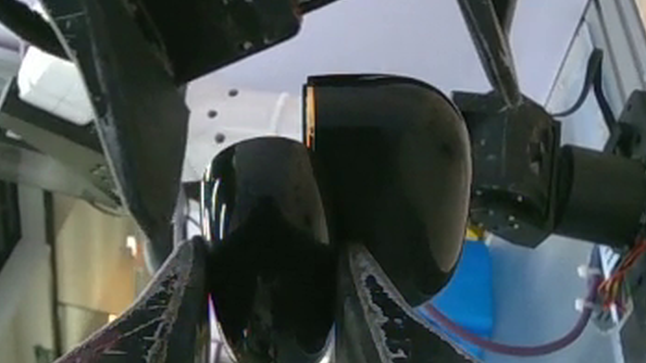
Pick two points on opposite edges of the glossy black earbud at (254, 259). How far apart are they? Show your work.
True span ≈ 2.0 cm
Edge pixels: (208, 263), (332, 253)
Span in the image = √((332 − 208)² + (263 − 253)²) = 124 px
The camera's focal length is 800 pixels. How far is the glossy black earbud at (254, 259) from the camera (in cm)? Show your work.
Depth = focal length × true span / span in the image = 800 × 2.0 / 124 = 12.9 cm
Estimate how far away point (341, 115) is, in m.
0.139
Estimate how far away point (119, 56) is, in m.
0.192
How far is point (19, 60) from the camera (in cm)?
93.7
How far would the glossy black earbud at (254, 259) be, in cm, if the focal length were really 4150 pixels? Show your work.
Depth = focal length × true span / span in the image = 4150 × 2.0 / 124 = 66.9 cm
